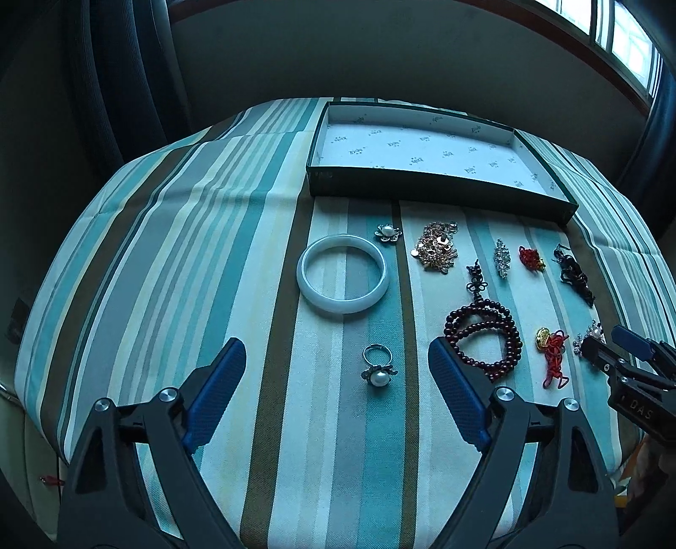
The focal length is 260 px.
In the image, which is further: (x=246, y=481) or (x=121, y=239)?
(x=121, y=239)

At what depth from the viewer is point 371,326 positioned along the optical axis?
0.566 feet

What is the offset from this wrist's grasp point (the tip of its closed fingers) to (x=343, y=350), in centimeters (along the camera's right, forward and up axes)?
(0.4, 3.2, -1.5)

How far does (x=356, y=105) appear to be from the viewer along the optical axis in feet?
1.131

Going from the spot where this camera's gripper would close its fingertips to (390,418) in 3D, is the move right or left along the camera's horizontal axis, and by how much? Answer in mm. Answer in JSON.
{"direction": "right", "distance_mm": 32}

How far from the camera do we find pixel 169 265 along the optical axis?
204 mm

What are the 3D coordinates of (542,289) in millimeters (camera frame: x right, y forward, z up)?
(190, 184, -16)

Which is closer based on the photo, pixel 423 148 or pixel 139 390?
pixel 139 390

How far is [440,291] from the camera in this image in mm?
187

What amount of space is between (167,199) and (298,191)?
0.563 feet

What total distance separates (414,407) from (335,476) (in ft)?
0.212

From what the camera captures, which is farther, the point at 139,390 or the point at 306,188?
the point at 306,188

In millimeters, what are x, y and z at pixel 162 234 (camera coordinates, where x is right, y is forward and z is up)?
(-187, 230, 41)

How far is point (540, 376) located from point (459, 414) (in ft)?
0.426

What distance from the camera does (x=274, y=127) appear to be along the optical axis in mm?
399

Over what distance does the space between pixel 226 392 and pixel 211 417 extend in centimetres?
1.6

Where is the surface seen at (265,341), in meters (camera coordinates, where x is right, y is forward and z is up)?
(-0.048, 0.166, -0.047)

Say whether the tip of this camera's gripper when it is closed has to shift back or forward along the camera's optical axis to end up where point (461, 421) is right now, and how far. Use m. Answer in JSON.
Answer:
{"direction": "back", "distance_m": 0.056}

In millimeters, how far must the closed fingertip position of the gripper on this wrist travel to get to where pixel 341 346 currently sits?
37

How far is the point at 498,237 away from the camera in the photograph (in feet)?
0.722

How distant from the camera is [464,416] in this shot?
0.073m

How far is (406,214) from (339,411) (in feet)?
0.592

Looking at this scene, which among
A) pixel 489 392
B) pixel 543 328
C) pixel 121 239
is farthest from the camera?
pixel 121 239

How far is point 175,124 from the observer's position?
625mm

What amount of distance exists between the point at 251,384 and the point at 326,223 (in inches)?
5.85

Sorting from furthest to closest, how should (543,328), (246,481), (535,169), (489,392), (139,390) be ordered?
(535,169)
(543,328)
(139,390)
(246,481)
(489,392)

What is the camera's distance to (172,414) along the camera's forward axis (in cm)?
6.0
